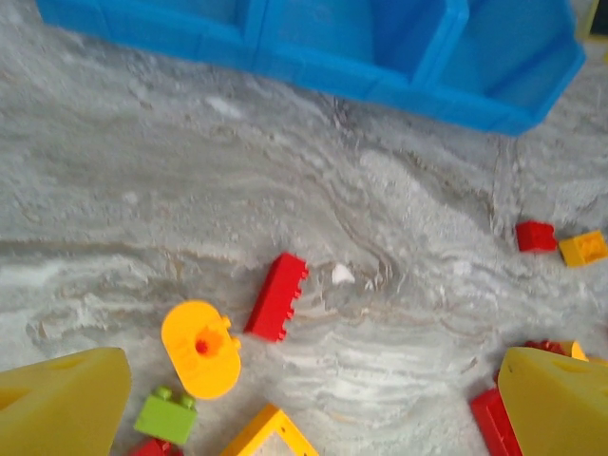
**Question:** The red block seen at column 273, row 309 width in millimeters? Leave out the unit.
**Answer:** 23

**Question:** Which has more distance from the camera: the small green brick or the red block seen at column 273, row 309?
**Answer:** red block

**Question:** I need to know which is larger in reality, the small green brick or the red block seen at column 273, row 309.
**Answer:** red block

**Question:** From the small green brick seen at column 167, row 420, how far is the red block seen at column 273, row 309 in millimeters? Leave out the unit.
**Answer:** 92

